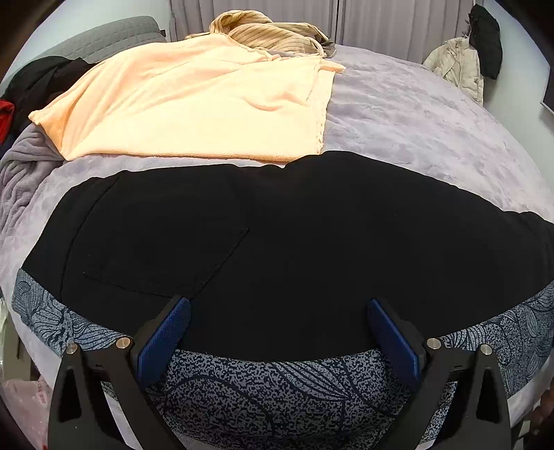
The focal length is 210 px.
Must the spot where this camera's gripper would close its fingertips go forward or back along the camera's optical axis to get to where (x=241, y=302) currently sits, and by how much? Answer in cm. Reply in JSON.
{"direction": "back", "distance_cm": 2.4}

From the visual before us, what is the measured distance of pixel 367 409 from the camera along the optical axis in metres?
0.067

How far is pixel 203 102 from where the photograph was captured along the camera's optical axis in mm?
300

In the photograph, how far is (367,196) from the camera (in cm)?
14.5

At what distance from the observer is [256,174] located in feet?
0.546

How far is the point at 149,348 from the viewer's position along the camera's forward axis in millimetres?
61

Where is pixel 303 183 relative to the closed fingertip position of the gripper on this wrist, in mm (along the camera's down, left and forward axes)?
(-73, -19, 22)

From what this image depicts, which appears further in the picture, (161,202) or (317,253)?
(161,202)

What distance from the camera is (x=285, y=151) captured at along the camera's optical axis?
0.204 m

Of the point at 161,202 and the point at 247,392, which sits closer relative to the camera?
the point at 247,392

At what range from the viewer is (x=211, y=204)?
0.146 metres

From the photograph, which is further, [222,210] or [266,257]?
[222,210]

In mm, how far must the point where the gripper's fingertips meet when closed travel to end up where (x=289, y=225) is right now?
42

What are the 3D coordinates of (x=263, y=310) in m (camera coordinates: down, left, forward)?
(0.037, 0.008, 0.104)

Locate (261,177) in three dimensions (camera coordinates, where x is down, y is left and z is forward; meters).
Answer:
(-0.047, 0.013, 0.164)

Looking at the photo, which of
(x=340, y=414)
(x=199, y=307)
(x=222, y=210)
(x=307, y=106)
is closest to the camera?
(x=340, y=414)

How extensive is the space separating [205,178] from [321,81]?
0.336 m

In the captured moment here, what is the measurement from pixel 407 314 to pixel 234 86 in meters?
0.422

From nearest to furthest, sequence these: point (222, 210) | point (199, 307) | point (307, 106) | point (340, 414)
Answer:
point (340, 414), point (199, 307), point (222, 210), point (307, 106)

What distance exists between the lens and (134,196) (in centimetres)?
14.7

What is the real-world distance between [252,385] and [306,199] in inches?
4.62

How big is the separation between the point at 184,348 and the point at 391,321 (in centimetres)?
9.9

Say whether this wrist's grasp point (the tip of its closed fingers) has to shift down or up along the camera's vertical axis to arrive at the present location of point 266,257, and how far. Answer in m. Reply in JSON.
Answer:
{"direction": "up", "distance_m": 0.023}

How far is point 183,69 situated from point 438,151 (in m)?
0.527

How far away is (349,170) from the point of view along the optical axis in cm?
15.8

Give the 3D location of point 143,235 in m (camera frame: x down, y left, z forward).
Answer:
(0.000, 0.093, 0.127)

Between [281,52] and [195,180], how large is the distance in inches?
24.71
